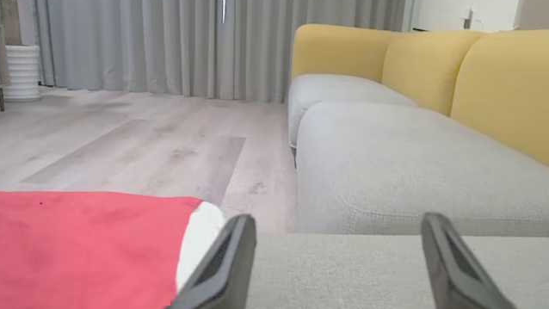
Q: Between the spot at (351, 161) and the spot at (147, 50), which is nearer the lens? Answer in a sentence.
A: Between the spot at (351, 161) and the spot at (147, 50), the nearer to the camera turns out to be the spot at (351, 161).
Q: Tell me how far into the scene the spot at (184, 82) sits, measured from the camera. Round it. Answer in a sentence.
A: Measured from the camera, the spot at (184, 82) is 12 ft away.
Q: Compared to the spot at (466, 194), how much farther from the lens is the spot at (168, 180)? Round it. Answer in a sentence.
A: The spot at (168, 180) sits deeper in the scene than the spot at (466, 194), by 3 ft.
